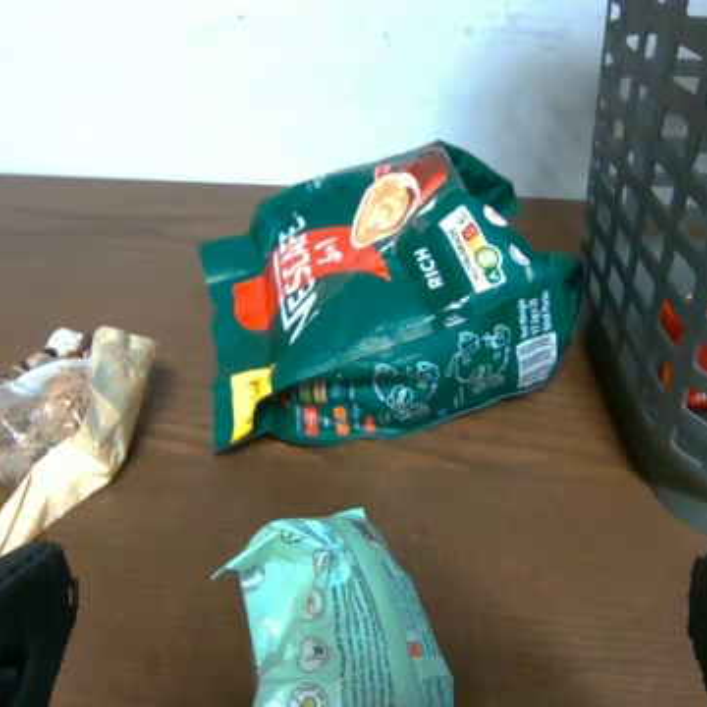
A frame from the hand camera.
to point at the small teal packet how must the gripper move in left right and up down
0.4 inches to the left and 4.0 inches down, then it's aligned.
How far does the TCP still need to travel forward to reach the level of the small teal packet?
Still 2.7 inches.
